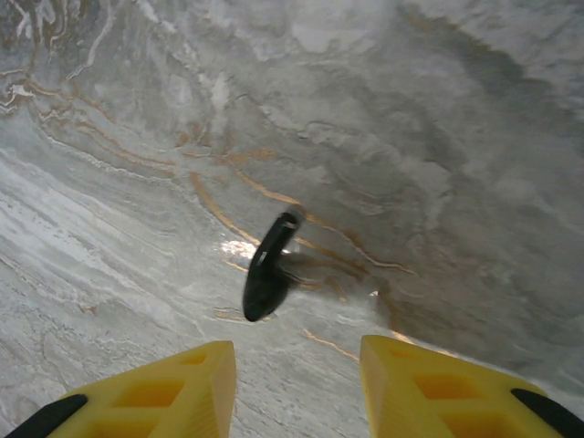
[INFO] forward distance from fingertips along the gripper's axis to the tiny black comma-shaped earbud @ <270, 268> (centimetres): 2.3
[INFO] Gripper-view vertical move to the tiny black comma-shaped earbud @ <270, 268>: up
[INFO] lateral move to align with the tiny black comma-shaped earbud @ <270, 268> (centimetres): left by 0.8
